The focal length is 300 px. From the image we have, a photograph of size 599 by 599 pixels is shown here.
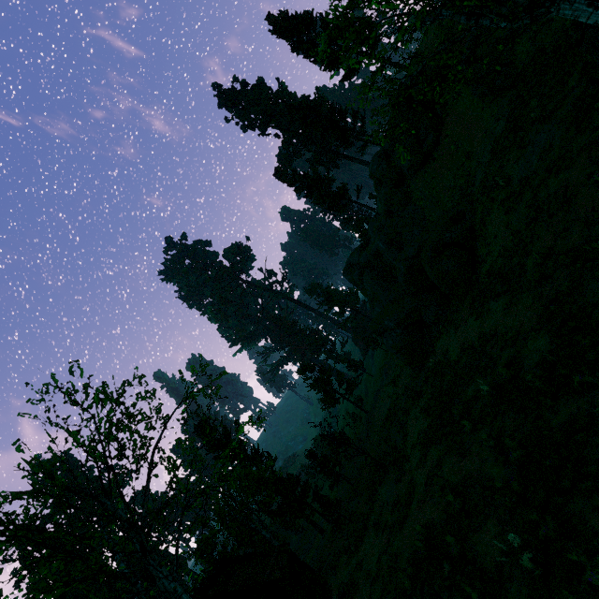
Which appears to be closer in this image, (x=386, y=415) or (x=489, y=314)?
(x=489, y=314)

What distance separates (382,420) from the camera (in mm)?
28719

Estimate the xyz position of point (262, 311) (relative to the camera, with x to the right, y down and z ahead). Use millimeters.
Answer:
(-9628, 3047, 78000)

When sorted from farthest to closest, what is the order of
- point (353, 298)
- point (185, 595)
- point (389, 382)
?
1. point (353, 298)
2. point (389, 382)
3. point (185, 595)

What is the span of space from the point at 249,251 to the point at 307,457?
48678 millimetres

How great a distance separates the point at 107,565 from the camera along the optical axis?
9453 millimetres

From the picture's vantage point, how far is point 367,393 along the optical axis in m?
58.9

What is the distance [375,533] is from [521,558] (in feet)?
53.1

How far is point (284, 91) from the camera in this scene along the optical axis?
179ft

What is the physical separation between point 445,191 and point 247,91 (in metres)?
50.4

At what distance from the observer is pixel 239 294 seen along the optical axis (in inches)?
3059

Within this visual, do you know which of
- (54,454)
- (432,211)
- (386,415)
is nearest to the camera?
(54,454)

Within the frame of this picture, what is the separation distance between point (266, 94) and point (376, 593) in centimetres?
6530

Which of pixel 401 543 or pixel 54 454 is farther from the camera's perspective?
pixel 54 454

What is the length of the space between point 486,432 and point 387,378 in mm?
28816

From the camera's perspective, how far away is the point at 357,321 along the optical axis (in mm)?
68438

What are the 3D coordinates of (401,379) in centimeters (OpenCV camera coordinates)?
(1013, 799, 2989)

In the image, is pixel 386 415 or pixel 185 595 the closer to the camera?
pixel 185 595

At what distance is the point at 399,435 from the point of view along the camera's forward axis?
22266 millimetres

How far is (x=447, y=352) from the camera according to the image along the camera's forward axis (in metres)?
19.0

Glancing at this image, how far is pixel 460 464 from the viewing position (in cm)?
1054

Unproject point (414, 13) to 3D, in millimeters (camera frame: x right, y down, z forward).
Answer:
(3233, -8063, 8445)

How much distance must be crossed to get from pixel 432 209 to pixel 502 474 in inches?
942
